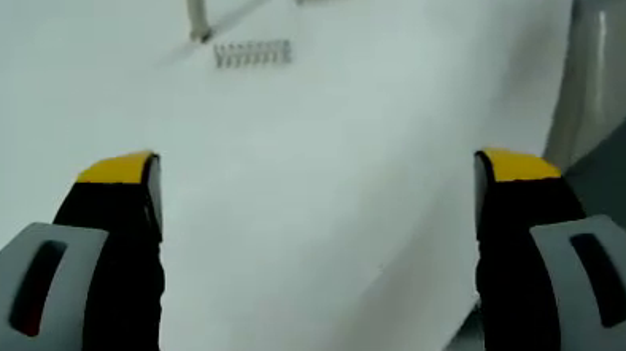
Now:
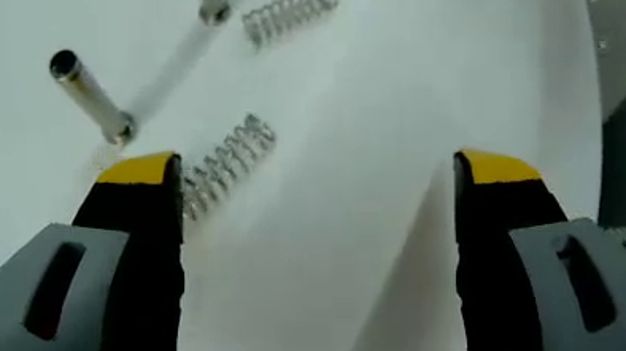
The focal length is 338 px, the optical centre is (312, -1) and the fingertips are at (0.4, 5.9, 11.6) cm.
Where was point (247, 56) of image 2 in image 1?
[293, 9]
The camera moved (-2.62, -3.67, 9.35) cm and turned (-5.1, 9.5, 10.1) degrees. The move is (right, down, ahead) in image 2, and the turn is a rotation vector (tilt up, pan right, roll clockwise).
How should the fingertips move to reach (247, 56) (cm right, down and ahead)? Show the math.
Same point in image 1: (293, 9)
Lens distortion: small
Corrected for the turn = (293, 9) rotated by (5.1, -9.5, -10.1) degrees = (235, -13)
Disparity in y = -13 − 56 = -69 px
Pixels from centre = -13 − (-1) = -12 px
Depth = (focal length × move down − pixels from centre × move ahead) / disparity = (338 × (-3.67) − (-12) × 9.35) / (-69) = (-1240.46 − (-112.2)) / (-69) = -1128.26 / (-69) = 16.4 cm
Right of the camera = (x − centre x) × depth / focal length = (247 − 312) × 16.4 / 338 = -3.2 cm
Down from the camera = (y − centre y) × depth / focal length = (56 − (-1)) × 16.4 / 338 = 2.8 cm
From the fingertips = (right, down, depth) − fingertips = (-3.2, 2.8, 16.4) − (0.4, 5.9, 11.6) = (-3.6, -3.1, 4.8) cm
Is that point where the fingertips would close? no
